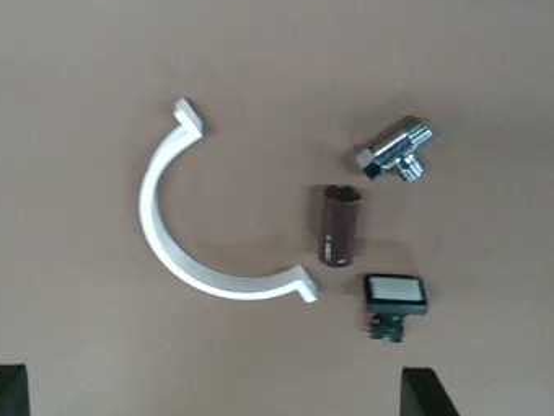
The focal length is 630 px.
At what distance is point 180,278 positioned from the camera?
1.821 feet

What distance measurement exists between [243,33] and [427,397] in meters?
0.36

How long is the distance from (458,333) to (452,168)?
16.3cm

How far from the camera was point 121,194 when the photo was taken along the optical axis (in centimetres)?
51.8

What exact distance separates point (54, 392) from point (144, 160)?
0.880ft

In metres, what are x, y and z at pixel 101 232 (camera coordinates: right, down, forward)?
(-0.149, 0.020, 0.535)

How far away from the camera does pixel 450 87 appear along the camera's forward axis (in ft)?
1.55

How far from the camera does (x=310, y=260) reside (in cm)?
54.5

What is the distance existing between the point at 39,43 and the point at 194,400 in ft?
1.18

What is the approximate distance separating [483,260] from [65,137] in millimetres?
360

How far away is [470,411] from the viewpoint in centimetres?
62.3

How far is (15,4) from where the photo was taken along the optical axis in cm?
44.6

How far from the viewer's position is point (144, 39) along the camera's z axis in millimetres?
458

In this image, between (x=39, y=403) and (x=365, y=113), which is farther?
(x=39, y=403)

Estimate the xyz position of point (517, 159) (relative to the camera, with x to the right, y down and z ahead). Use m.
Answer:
(0.188, -0.039, 0.501)

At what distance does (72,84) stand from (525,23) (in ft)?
1.11

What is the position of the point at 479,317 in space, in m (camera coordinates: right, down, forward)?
(0.179, 0.096, 0.572)

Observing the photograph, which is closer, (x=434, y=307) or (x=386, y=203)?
(x=386, y=203)

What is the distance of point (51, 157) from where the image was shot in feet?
1.65

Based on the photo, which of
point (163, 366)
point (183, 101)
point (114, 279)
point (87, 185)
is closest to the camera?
point (183, 101)

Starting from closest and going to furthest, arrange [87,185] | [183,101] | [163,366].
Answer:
[183,101] < [87,185] < [163,366]

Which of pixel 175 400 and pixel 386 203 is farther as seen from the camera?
pixel 175 400

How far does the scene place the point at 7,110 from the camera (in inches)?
19.05
